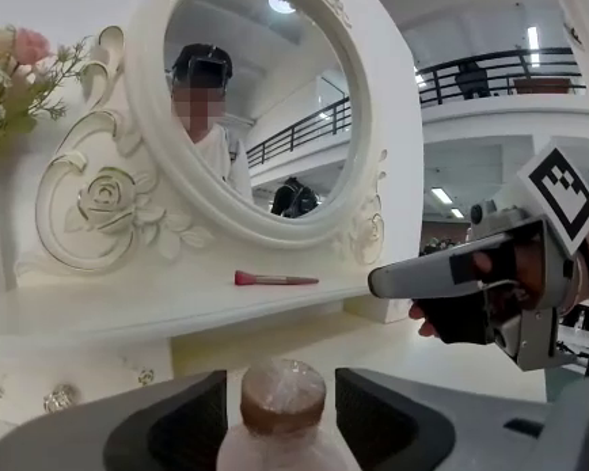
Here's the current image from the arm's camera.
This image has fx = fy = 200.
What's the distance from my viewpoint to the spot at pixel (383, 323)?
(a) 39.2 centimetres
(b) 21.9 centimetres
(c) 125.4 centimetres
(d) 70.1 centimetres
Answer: a
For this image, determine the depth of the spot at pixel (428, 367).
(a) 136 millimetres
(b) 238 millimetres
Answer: b
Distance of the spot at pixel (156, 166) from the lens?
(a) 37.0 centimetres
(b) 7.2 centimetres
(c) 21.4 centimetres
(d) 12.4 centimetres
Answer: c
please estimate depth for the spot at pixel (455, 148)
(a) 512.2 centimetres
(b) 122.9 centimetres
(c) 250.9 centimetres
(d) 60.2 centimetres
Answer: c
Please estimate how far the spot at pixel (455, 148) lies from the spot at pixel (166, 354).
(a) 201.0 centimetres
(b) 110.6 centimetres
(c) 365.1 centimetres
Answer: c
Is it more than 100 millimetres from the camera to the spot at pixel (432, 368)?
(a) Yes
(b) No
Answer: a
